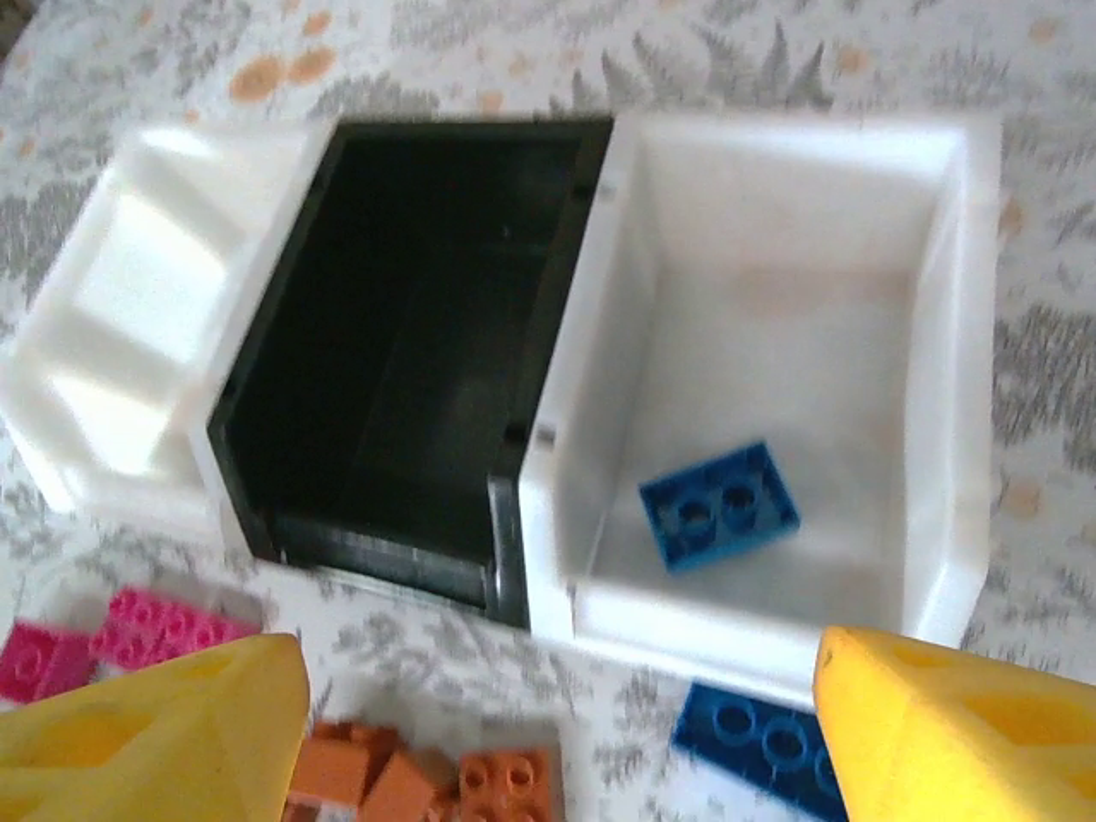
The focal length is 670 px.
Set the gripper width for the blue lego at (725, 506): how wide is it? 3.3 centimetres.
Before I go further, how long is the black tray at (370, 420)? 17.5 centimetres.
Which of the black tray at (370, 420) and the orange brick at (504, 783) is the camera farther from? The black tray.
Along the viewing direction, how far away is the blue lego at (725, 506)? 23.5 centimetres.
